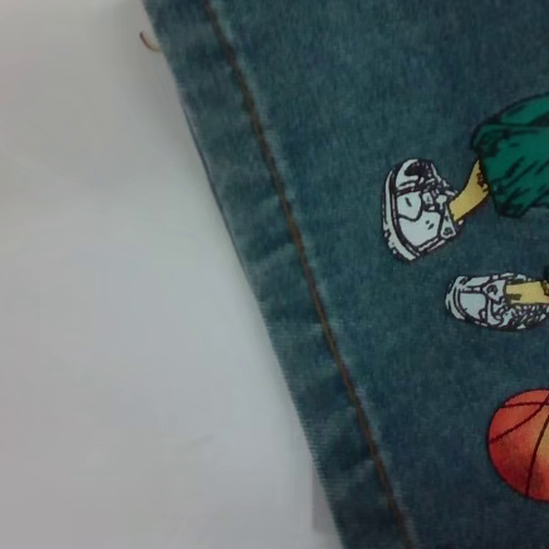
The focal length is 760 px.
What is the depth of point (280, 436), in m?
0.205
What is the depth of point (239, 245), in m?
0.203
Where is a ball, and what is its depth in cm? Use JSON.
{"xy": [545, 445], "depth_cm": 19.2}
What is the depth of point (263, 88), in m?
0.194
